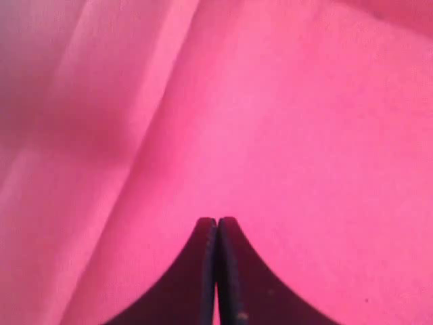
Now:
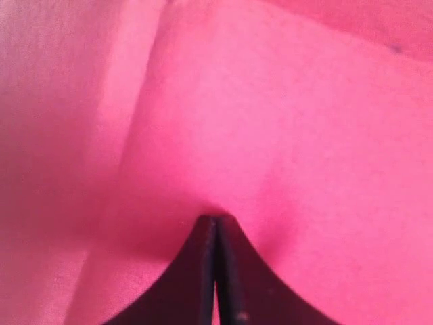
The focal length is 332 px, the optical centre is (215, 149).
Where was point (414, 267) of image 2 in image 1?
[422, 275]
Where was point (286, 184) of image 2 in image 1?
[328, 195]
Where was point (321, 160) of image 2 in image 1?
[356, 182]
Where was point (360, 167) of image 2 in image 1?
[386, 191]
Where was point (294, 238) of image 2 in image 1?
[330, 236]
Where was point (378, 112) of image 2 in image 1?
[404, 153]
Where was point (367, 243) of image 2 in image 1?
[386, 250]
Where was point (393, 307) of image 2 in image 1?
[402, 304]
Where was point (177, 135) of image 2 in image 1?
[255, 148]
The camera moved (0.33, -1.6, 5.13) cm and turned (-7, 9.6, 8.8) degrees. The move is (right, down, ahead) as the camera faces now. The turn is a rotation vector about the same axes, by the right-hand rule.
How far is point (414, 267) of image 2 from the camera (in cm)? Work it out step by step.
In image 1: (422, 275)
Lens distortion: small
With the camera's turn undone = (422, 275) rotated by (7, -9.6, -8.8) degrees = (358, 197)
Disparity in y = 197 − 267 = -70 px
Pixels from centre = 197 − 149 = 48 px
Depth = (focal length × move down − pixels from centre × move ahead) ÷ disparity = (332 × (-1.6) − 48 × 5.13) ÷ (-70) = (-531.2 − 246.24) ÷ (-70) = -777.44 ÷ (-70) = 11.1 cm
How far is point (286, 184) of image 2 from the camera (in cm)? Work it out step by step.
In image 1: (328, 195)
Lens distortion: small
With the camera's turn undone = (328, 195) rotated by (7, -9.6, -8.8) degrees = (271, 140)
Disparity in y = 140 − 184 = -44 px
Pixels from centre = 140 − 149 = -9 px
Depth = (focal length × move down − pixels from centre × move ahead) ÷ disparity = (332 × (-1.6) − (-9) × 5.13) ÷ (-44) = (-531.2 − (-46.17)) ÷ (-44) = -485.03 ÷ (-44) = 11.0 cm
